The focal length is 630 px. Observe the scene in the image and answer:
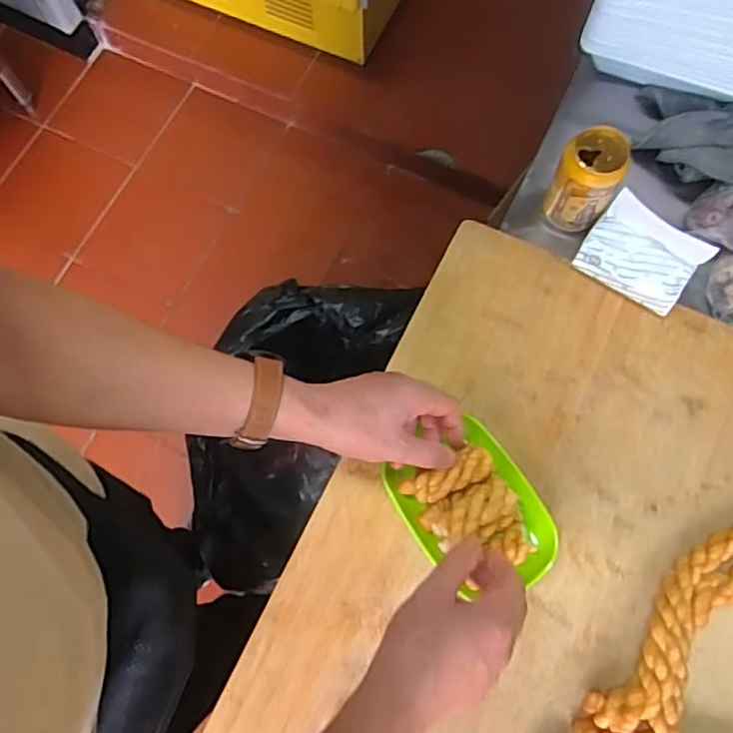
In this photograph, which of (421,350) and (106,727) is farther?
(421,350)

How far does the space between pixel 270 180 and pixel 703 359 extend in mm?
1263

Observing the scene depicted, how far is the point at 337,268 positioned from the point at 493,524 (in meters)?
1.064

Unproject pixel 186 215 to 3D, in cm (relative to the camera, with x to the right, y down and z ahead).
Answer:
(-45.2, -38.0, 158.0)

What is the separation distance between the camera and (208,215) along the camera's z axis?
159.1cm

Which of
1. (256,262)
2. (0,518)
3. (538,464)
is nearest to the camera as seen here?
(0,518)

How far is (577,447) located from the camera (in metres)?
0.626

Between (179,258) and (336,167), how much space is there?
0.482 metres

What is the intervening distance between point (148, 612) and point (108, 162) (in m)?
1.524

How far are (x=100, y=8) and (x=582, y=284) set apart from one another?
5.201 feet

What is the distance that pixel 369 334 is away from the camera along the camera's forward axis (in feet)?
3.329

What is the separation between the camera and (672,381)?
25.59 inches

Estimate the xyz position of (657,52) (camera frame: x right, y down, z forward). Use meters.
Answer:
(0.328, -0.354, 0.710)

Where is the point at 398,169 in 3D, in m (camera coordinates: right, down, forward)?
(0.084, -0.513, 1.638)

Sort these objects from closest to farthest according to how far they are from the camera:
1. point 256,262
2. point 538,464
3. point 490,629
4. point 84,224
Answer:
point 490,629
point 538,464
point 256,262
point 84,224

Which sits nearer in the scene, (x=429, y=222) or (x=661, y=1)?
(x=661, y=1)

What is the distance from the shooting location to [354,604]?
58.9 centimetres

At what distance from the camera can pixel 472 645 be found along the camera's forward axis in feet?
1.381

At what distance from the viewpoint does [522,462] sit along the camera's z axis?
627mm

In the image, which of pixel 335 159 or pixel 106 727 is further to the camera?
pixel 335 159

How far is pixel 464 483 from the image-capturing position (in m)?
0.565

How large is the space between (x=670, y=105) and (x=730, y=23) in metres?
0.112

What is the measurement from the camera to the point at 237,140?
5.542 ft
